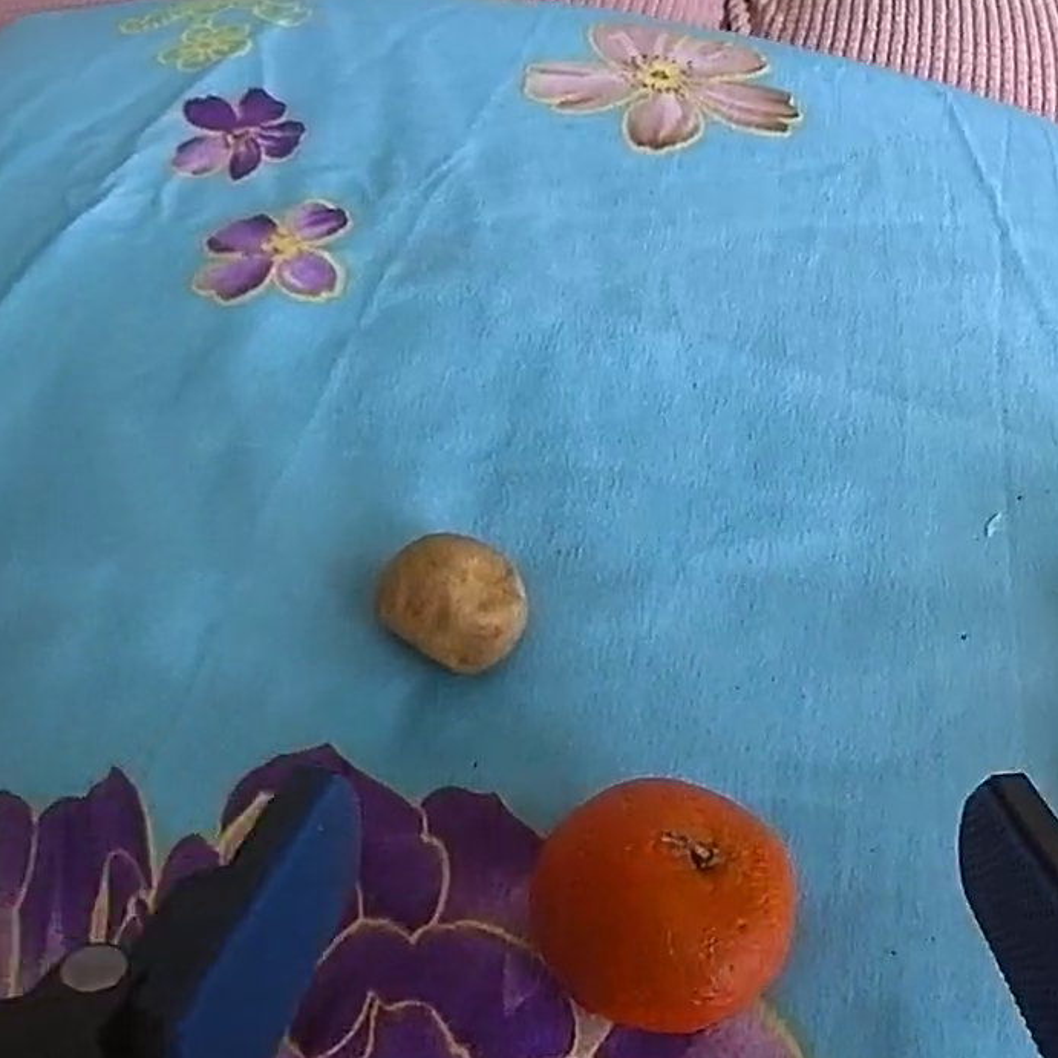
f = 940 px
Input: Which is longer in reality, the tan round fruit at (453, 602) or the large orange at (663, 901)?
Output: The large orange
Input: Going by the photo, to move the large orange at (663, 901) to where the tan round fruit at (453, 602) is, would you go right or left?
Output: Left
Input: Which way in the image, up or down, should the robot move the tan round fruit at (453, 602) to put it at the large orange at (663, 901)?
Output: Down
